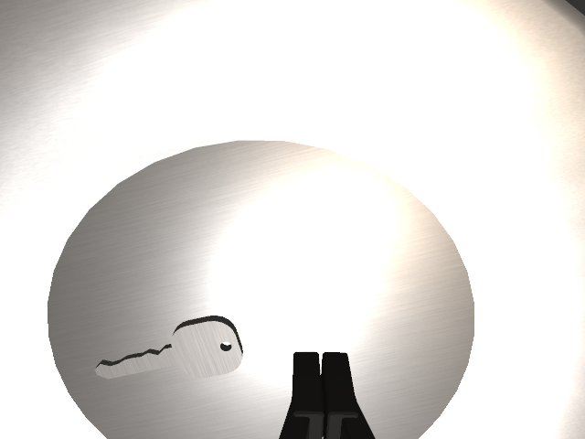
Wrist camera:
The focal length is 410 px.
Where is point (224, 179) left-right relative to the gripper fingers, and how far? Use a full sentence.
The lateral offset of point (224, 179) from the gripper fingertips is 0.029 m to the left.

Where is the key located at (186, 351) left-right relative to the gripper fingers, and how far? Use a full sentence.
The lateral offset of the key located at (186, 351) from the gripper fingertips is 0.045 m to the left.

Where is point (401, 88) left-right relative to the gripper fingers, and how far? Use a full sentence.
The lateral offset of point (401, 88) from the gripper fingertips is 0.020 m to the right.

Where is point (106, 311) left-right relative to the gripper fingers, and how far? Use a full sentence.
The lateral offset of point (106, 311) from the gripper fingertips is 0.072 m to the left.

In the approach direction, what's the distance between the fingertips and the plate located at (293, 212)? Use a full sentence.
The gripper's remaining advance to be level with the plate located at (293, 212) is 0.018 m.

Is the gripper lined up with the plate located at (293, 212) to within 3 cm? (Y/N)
N

